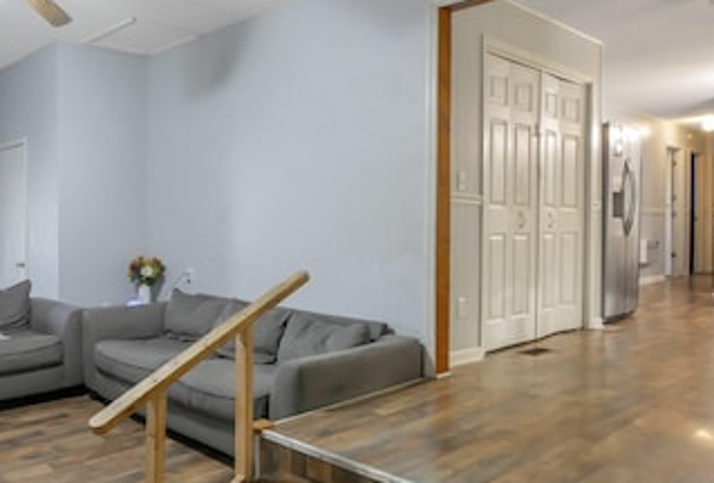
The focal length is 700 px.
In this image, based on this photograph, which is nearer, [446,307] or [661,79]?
[446,307]

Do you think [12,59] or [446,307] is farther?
[12,59]

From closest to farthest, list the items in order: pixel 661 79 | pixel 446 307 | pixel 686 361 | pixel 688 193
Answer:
pixel 446 307, pixel 686 361, pixel 661 79, pixel 688 193

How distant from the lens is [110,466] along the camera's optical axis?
347 centimetres

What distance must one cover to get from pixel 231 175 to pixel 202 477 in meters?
2.62

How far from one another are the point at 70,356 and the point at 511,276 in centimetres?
326

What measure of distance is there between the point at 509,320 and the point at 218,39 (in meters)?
3.06

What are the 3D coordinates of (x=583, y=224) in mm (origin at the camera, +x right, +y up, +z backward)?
(1869, 112, -6528)

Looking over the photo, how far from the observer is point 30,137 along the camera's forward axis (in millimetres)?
5979

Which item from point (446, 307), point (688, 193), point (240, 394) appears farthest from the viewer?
point (688, 193)

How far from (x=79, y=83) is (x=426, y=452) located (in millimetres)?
4438

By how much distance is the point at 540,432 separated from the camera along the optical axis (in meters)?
3.20

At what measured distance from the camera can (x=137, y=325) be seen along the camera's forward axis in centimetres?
522

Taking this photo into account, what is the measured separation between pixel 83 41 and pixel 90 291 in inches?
81.2

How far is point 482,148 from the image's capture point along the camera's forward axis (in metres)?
4.93

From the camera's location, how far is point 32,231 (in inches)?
235

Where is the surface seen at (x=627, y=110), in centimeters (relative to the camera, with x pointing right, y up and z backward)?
(343, 166, -1028)

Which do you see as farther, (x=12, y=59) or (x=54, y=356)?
(x=12, y=59)

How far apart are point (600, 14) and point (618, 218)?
2268mm

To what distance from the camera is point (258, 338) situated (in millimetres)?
4515

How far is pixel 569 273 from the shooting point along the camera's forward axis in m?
6.36

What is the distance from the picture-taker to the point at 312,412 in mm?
3406

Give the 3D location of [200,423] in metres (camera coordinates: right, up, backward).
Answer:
(-0.87, -1.02, -3.78)
